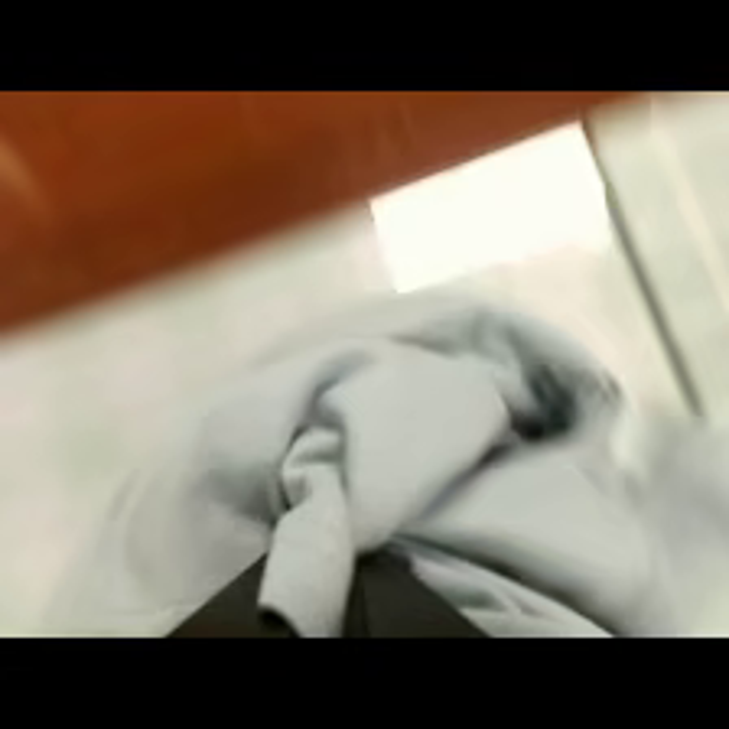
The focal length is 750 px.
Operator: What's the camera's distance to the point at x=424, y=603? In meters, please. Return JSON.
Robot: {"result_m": 0.146}
